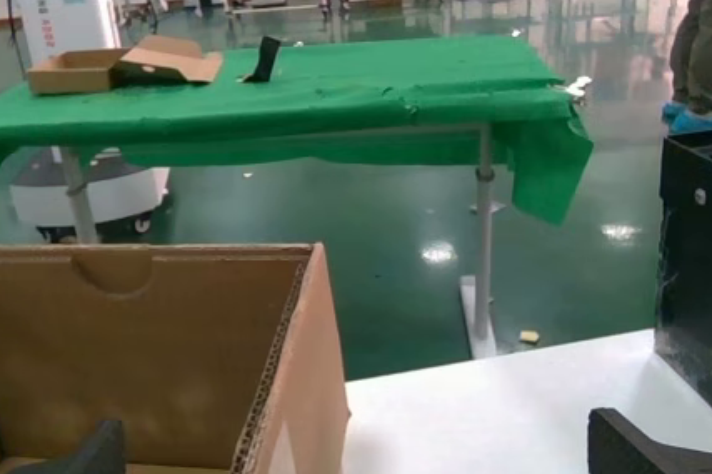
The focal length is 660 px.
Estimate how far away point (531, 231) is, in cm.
210.5
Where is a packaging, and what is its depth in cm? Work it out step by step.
Pixel: (162, 60)
Endpoints: (28, 72), (221, 55)
Span in the image = sqrt((221 - 28)^2 + (72 - 55)^2) = 194 px
Real span: about 44.3 cm
Distance = focal length * real span / span in the image = 660 * 44.3 / 194 = 150.7 cm
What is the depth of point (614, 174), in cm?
244.5
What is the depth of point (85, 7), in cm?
215.6
